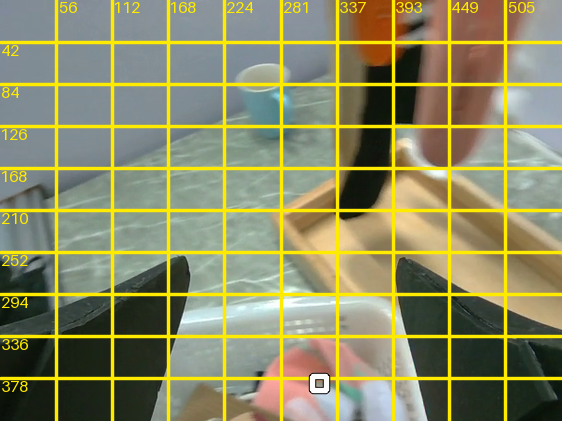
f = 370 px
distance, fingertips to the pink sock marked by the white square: 22.3 cm
